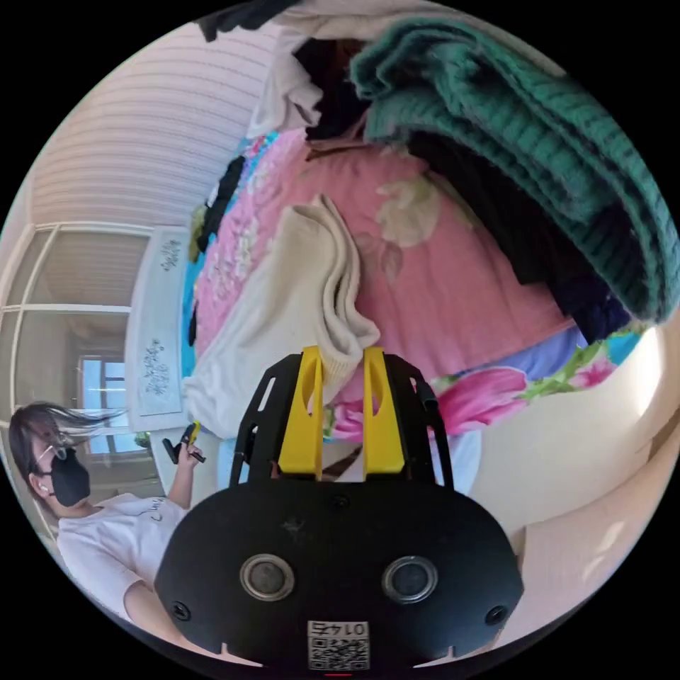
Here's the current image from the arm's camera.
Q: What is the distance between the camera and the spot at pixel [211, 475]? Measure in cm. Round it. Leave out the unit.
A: 108
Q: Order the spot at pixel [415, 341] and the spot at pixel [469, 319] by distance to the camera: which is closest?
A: spot at pixel [469, 319]
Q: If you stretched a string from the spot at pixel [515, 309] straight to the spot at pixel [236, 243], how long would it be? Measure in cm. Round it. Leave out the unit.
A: 63
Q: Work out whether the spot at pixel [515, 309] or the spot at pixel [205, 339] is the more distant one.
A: spot at pixel [205, 339]
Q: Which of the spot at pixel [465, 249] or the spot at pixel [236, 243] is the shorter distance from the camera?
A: spot at pixel [465, 249]
